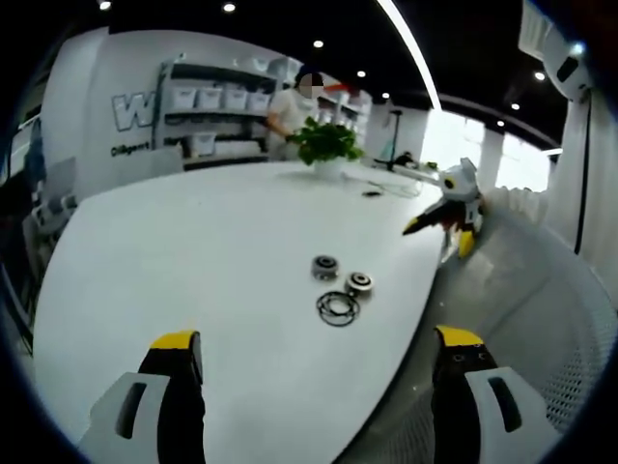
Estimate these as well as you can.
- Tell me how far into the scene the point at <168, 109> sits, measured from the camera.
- 132.5 centimeters.
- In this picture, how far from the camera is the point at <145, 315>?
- 17.4 centimeters.
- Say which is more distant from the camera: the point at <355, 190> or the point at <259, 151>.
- The point at <259, 151>.
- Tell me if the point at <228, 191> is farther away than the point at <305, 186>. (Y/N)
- N.
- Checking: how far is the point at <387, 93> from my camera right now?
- 406.4 centimeters.
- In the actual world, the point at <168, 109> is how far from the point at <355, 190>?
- 195.7 centimeters.
